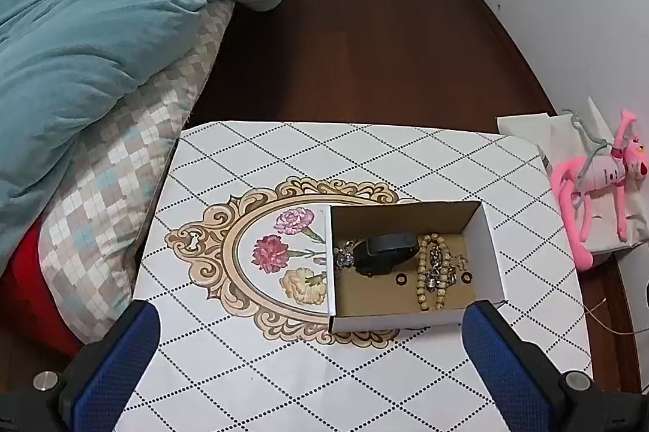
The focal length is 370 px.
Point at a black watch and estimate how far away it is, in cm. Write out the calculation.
Position in the image: (382, 254)
Opposite edges: (353, 259), (419, 249)
Size in pixels = sqrt((419 - 353)^2 + (259 - 249)^2) = 67 px
Physical size ≈ 7.3 cm
Distance from the camera = focal length * physical size / size in pixels = 370 * 7.3 / 67 = 40.3 cm
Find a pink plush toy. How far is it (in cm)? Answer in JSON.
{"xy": [599, 178], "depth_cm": 71.3}
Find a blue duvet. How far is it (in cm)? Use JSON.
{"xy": [24, 87], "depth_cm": 36.2}
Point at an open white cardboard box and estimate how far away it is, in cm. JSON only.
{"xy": [492, 249], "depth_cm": 35.8}
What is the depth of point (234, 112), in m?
1.220
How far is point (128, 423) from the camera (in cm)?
31.6
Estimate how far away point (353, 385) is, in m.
0.348
